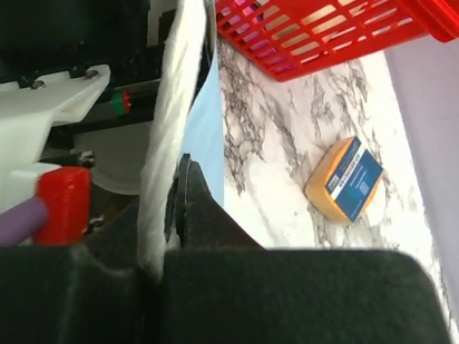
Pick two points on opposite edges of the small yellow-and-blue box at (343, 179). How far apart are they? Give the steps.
Physical size: about 7.8 cm
Edge pixels: (323, 159), (368, 204)
Size in pixels = sqrt((368 - 323)^2 + (204 - 159)^2) = 64 px
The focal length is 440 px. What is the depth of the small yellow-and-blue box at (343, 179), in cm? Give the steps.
Distance from the camera = focal length * physical size / size in pixels = 440 * 7.8 / 64 = 53.6 cm
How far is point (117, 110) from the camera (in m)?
0.162
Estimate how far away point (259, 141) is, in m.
0.531
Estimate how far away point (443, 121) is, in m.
0.635
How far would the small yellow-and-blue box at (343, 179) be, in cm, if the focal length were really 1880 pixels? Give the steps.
Distance from the camera = focal length * physical size / size in pixels = 1880 * 7.8 / 64 = 229.1 cm
